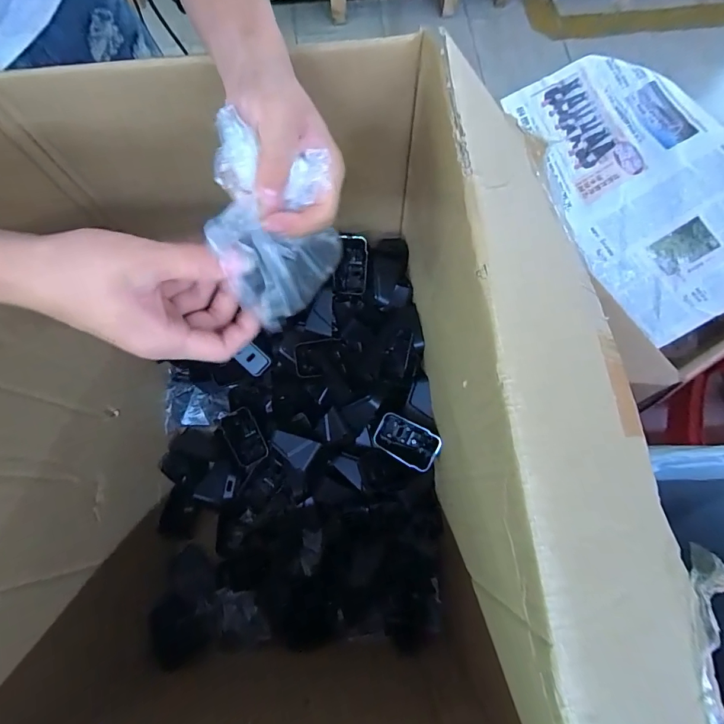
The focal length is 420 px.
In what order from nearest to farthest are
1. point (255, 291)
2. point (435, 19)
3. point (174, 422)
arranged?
point (255, 291)
point (174, 422)
point (435, 19)

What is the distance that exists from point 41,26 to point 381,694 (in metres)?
0.867

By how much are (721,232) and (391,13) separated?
1.304 metres

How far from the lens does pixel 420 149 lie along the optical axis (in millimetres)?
397

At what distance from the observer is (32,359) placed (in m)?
0.365

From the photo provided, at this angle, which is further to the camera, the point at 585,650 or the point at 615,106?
the point at 615,106

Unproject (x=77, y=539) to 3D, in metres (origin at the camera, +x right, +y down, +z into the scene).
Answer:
(-0.276, 0.172, 0.408)

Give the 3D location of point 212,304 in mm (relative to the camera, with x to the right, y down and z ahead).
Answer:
(-107, -41, 303)

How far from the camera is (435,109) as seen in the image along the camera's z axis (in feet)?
1.078

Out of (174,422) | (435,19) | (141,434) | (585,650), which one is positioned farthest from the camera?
(435,19)

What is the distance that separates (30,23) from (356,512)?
1.863 ft

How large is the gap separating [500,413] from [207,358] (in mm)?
187

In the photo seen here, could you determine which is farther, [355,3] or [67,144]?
[355,3]

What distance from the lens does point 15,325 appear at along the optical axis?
350 mm

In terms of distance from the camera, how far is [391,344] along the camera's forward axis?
514 millimetres

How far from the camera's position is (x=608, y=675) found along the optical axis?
214 millimetres

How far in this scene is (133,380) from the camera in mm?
522

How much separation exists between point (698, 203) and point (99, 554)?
3.501 ft

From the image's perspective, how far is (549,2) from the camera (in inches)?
60.99

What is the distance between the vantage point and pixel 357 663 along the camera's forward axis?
631mm

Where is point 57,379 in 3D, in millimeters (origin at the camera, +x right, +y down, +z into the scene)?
(-285, 16, 395)

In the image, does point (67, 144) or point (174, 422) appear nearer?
point (67, 144)

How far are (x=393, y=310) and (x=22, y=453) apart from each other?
0.399 m
